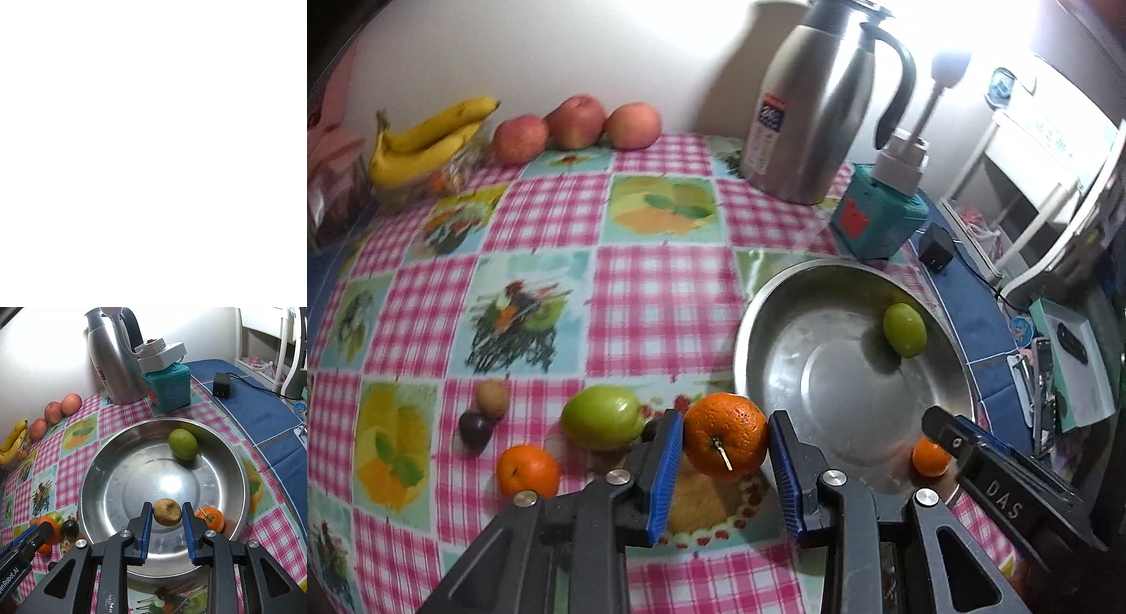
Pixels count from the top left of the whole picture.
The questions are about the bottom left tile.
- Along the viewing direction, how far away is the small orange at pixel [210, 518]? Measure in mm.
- 135 mm
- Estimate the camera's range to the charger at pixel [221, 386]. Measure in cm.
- 25.3 cm
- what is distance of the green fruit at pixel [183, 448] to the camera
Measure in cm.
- 19.5 cm
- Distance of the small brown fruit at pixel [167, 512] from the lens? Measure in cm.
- 10.9 cm
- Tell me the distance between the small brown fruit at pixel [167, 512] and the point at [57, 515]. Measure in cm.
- 19.6 cm
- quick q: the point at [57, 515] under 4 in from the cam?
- no
